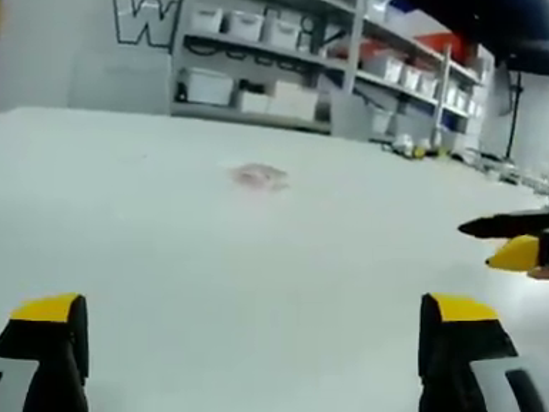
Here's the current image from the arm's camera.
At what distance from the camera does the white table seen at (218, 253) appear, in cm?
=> 27.6 centimeters
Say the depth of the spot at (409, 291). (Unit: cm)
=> 26.6 centimeters
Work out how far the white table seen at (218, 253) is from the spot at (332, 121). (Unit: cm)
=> 170.4 centimeters
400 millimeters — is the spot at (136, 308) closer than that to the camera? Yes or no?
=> Yes
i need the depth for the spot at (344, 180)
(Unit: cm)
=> 62.8 centimeters
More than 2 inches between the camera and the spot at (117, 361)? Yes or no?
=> Yes
